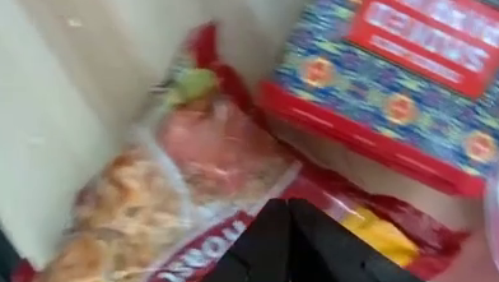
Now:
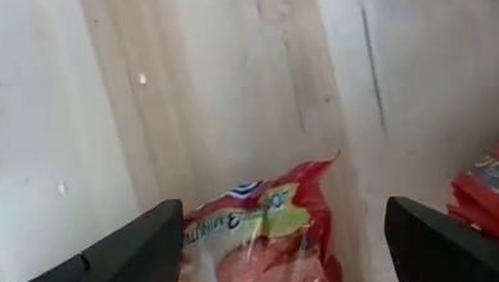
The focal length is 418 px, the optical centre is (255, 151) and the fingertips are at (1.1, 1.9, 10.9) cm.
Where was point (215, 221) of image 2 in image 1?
[151, 107]
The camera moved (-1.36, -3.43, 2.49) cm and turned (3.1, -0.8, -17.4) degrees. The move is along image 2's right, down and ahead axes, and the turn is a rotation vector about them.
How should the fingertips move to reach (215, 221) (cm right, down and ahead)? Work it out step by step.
Match in image 1: (151, 107)
Lens distortion: small
Without the rotation = (151, 107) rotated by (-3.1, 0.8, 17.4) degrees = (172, 102)
Parallax in y = 102 - 221 = -119 px
Pixels from centre = 102 - 151 = -49 px
Depth = (focal length × move down - pixels from centre × move ahead) / parallax = (418 × (-3.43) - (-49) × 2.49) / (-119) = (-1433.74 - (-122.01)) / (-119) = -1311.73 / (-119) = 11.0 cm
Right of the camera = (x - centre x) × depth / focal length = (215 - 255) × 11.0 / 418 = -1.1 cm
Down from the camera = (y - centre y) × depth / focal length = (221 - 151) × 11.0 / 418 = 1.8 cm
From the fingertips = (right, down, depth) - fingertips = (-1.1, 1.8, 11.0) - (1.1, 1.9, 10.9) = (-2.2, -0.1, 0.1) cm
Between the fingers? maybe
